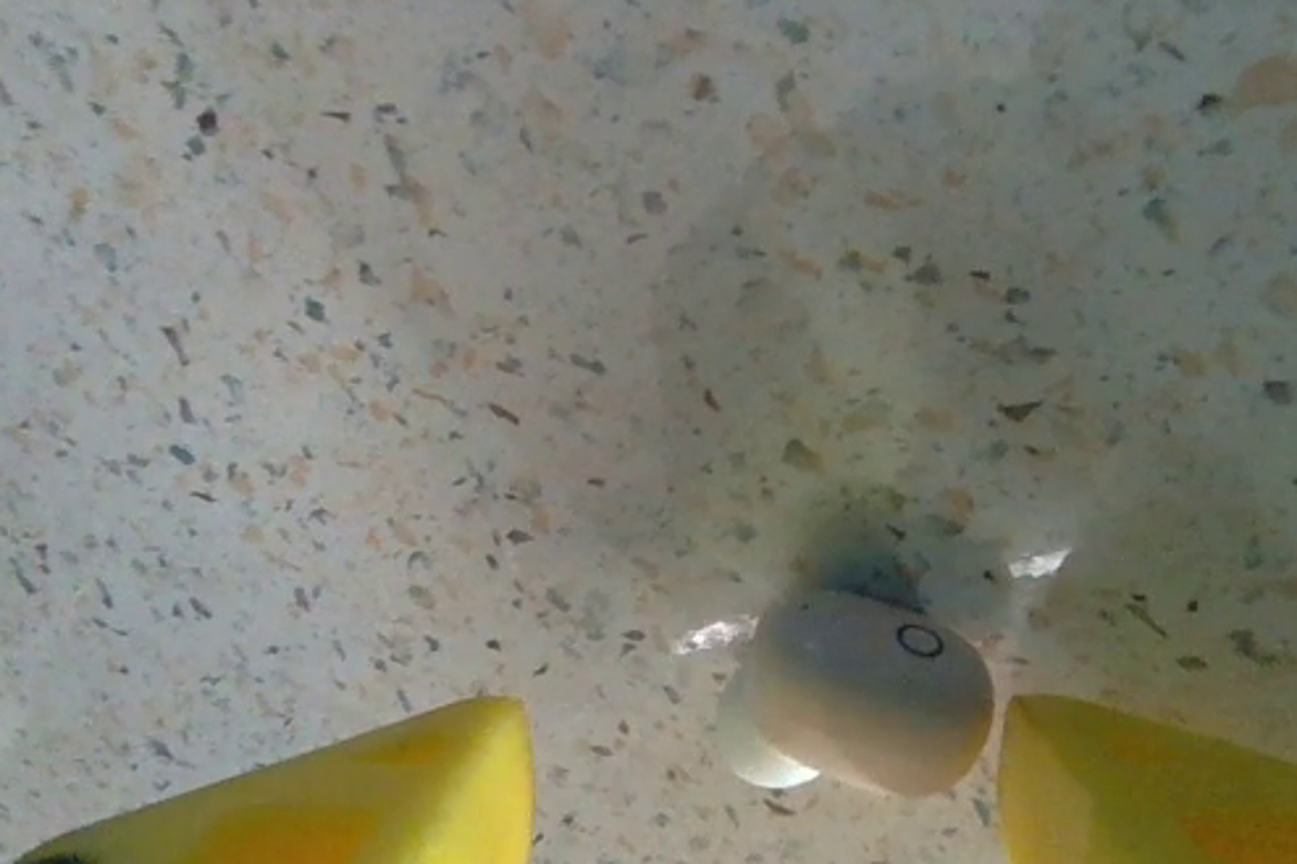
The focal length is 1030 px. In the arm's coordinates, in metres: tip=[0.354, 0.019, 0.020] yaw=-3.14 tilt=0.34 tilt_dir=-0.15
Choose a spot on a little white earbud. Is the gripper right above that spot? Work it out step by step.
Little white earbud: at (859, 691)
Where the gripper would land: (767, 744)
Gap right in the picture ≈ 0.009 m
Gap up in the picture ≈ 0.010 m
Picture right, in the arm's axes = (cos(yaw), sin(yaw)) = (cos(-3.14), sin(-3.14)) = (-1.000, -0.002)
Picture up, in the arm's axes = (-sin(yaw), cos(yaw)) = (0.002, -1.000)
Move = gap right × picture right + gap up × picture up = 0.009 × (-1.000, -0.002) + 0.010 × (0.002, -1.000) = (-0.009, -0.010) m
New position = tip + move = (0.354, 0.019) + (-0.009, -0.010) = (0.345, 0.009) m
Length of the move = √((-0.009)² + (-0.010)²) = 0.013 m
Lined up (within 0.02 m)? 0.013 < 0.02, so yes
